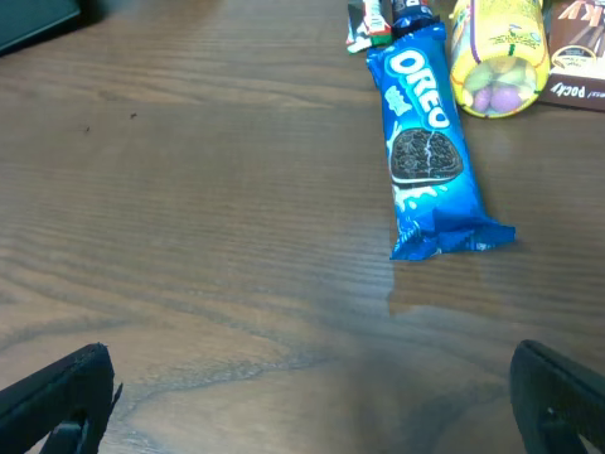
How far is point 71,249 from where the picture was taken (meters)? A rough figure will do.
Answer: Depth: 0.26 meters.
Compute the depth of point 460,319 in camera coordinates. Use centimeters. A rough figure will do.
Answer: That's 20 centimeters.
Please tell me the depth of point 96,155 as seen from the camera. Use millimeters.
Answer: Roughly 303 millimeters.
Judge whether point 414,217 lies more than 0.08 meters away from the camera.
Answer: Yes
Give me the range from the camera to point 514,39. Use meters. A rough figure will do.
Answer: Looks like 0.23 meters.
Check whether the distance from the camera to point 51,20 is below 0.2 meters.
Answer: No
